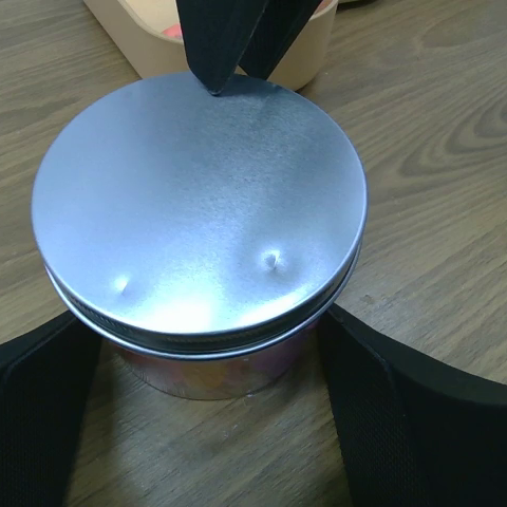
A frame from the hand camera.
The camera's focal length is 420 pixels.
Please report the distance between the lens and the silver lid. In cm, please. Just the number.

9.4

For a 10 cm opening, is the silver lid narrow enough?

yes

